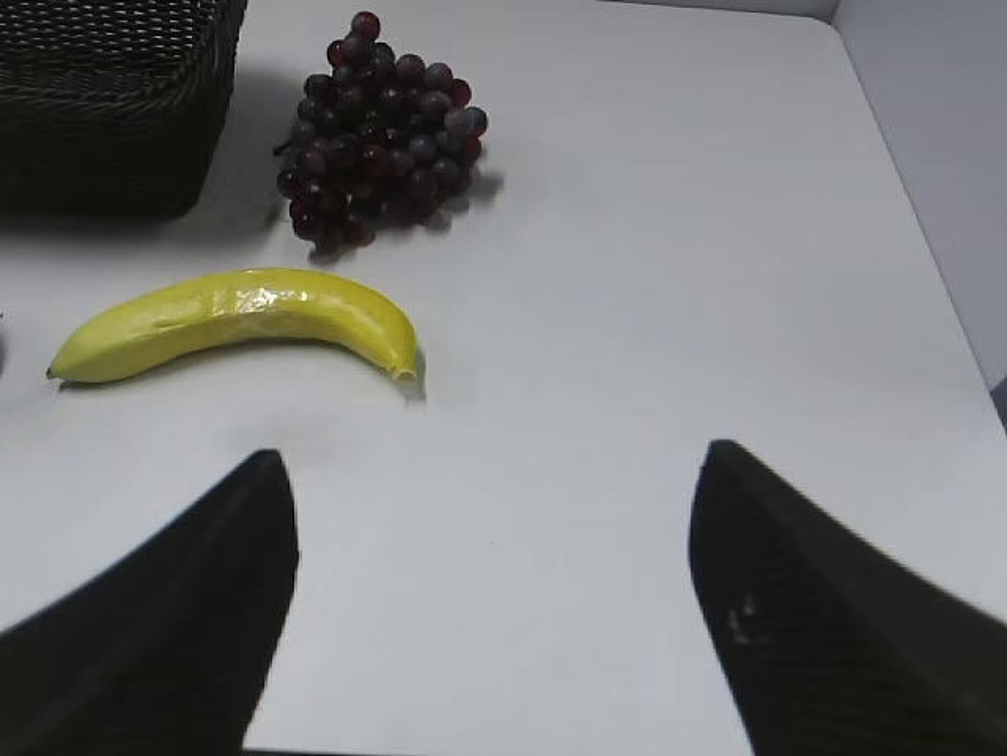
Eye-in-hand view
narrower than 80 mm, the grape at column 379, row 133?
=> nope
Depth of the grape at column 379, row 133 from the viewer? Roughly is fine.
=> 19 in
